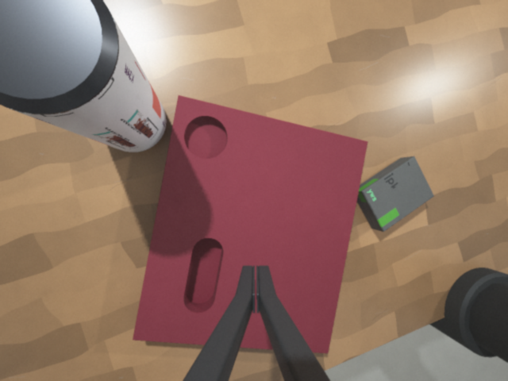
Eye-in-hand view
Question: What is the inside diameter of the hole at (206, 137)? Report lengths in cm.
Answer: 3.4

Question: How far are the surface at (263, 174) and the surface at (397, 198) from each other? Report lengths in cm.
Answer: 13.1

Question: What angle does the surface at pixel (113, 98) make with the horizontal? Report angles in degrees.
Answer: 90

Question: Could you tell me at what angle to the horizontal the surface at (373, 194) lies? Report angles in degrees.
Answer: 0

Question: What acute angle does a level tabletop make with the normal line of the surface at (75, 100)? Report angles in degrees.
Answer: 45

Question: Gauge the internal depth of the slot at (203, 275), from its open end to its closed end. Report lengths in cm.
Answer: 1.7

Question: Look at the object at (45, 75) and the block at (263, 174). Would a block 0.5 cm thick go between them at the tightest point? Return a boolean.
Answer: true

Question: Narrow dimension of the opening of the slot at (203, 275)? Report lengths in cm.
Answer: 2.5

